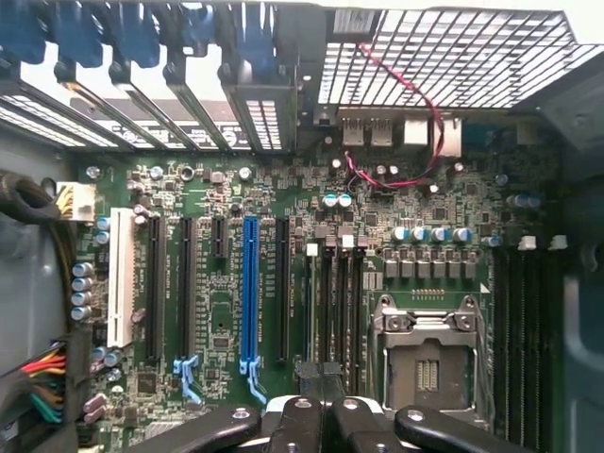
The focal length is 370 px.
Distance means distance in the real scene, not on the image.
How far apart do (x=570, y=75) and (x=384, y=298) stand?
0.155 m

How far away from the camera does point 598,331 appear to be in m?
0.224

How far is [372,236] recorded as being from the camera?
9.70 inches

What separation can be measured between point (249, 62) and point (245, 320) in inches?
6.14

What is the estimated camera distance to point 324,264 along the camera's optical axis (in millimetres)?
243

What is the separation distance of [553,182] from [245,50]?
22.8cm

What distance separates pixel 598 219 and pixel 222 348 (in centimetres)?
24.5

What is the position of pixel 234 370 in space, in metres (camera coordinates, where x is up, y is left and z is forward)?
(-0.091, 0.044, 0.242)

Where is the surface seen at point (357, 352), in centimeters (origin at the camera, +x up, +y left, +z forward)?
(-7.9, -3.6, 24.1)

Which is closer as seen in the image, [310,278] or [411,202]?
[310,278]

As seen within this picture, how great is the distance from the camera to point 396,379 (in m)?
0.240

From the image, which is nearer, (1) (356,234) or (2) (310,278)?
(2) (310,278)

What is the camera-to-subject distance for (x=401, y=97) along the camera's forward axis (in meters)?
0.200

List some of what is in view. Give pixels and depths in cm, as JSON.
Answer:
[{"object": "ram", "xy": [310, 302], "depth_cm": 23.4}, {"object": "processor socket", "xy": [427, 354], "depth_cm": 24.1}]

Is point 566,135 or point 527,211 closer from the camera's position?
point 566,135

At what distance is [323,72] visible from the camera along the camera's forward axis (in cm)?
16.9

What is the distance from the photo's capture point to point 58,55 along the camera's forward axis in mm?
134

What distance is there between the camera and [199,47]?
0.135 m
